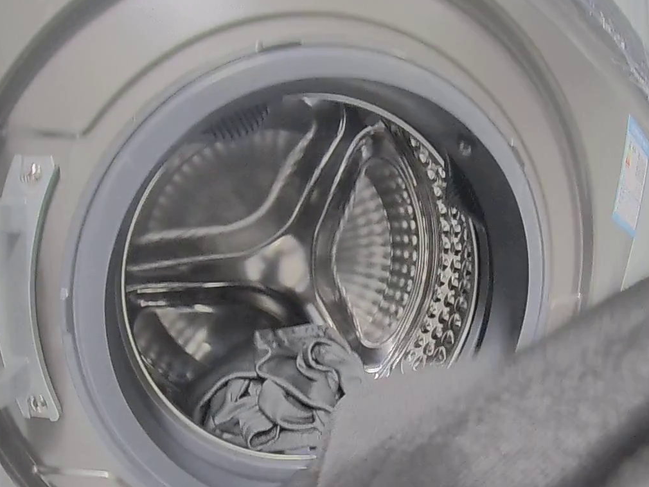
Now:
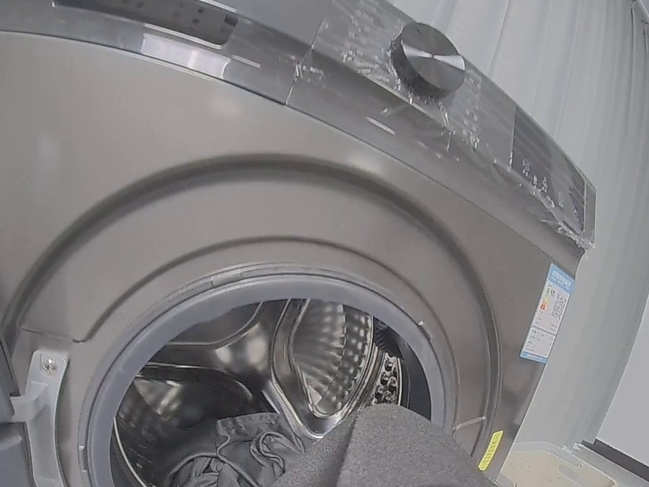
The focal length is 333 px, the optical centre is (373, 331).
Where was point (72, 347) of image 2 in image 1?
[65, 148]
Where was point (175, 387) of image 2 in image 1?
[204, 310]
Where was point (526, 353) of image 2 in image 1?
[617, 216]
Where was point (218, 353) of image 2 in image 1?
[250, 266]
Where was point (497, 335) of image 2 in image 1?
[589, 182]
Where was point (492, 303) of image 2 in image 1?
[580, 141]
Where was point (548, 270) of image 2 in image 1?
[627, 120]
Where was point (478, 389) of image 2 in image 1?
[572, 252]
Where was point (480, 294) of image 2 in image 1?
[567, 126]
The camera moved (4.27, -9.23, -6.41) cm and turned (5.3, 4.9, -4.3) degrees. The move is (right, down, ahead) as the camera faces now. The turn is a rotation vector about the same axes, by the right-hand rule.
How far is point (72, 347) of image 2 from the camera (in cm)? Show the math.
In image 1: (65, 148)
Lens distortion: too large to triangulate
Depth ≈ 16.3 cm
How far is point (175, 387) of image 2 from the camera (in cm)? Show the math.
In image 1: (204, 310)
Lens distortion: too large to triangulate
Depth ≈ 44.8 cm
